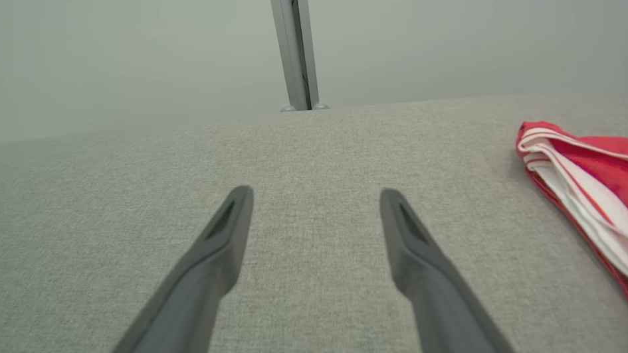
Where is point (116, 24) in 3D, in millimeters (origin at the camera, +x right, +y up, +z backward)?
(-383, 297, -631)

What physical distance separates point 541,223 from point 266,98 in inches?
22.92

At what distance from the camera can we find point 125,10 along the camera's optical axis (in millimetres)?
616

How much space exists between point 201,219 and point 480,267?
188 mm

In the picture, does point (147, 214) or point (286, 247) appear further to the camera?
point (147, 214)

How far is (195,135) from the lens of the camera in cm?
36.3

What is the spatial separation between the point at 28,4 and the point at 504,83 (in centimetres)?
94.1

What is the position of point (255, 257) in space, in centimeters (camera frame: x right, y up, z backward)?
(-3.7, -5.1, -20.4)

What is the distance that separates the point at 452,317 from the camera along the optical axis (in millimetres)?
66

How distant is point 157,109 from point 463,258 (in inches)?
28.29

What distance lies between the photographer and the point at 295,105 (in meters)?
0.70

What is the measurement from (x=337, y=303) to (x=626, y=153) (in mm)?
209

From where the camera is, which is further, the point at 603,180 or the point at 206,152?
the point at 206,152

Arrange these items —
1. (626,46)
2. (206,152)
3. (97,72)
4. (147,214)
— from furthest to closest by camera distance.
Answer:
(97,72)
(626,46)
(206,152)
(147,214)

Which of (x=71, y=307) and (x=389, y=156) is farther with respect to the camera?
(x=389, y=156)

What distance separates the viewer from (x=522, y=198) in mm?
218

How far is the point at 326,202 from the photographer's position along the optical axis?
0.24 metres

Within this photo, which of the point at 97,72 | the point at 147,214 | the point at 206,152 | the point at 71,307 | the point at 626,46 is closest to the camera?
the point at 71,307

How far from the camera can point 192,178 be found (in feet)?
0.94

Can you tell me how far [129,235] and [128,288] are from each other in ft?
0.17

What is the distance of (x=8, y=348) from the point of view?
6.88 inches

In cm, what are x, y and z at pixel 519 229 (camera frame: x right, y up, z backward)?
(12.7, -3.3, -19.7)

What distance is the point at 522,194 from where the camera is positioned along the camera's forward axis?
22.1cm
